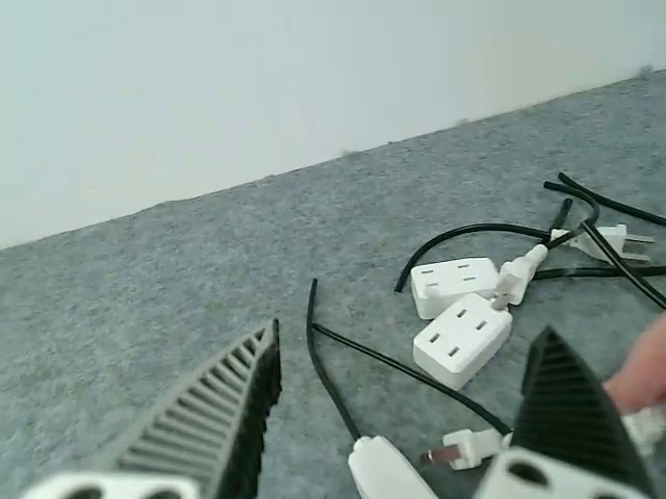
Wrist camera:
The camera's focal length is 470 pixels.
point (92, 126) observed depth (inches): 16.0
camera range to point (324, 71) (inches): 16.6
farther from camera (point (451, 157) vs point (427, 286)): point (451, 157)
point (191, 137) z distance from camera (inches): 16.9
range to point (116, 378) (inches): 11.4
point (205, 124) camera range (inches): 16.8
point (451, 157) to point (92, 126) straight line (inches): 12.5
